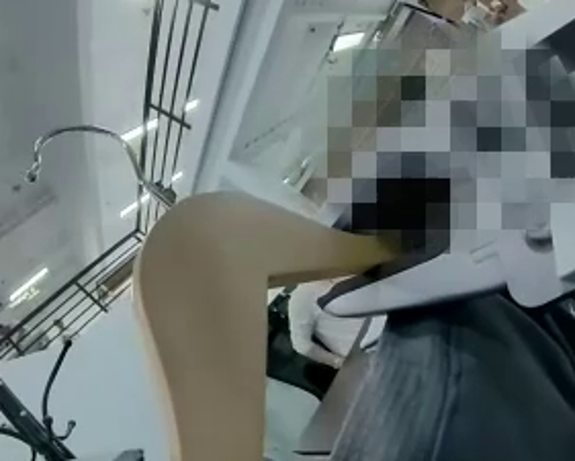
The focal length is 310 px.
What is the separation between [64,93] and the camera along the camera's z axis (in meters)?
4.431

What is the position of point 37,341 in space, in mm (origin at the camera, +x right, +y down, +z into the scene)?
(-3789, 1592, 3497)

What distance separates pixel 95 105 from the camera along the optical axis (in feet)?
15.830

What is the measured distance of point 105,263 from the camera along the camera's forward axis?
16.188 feet

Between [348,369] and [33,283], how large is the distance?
297.50 inches

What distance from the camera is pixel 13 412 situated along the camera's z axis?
42.0 cm

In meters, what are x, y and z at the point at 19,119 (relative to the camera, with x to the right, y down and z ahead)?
(-4.173, -2.127, 3.887)

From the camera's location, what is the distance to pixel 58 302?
4.125m

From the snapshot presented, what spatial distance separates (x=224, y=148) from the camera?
3.879m

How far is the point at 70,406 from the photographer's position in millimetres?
1994

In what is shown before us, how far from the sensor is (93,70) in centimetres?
437.8

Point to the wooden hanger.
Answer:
[217,373]
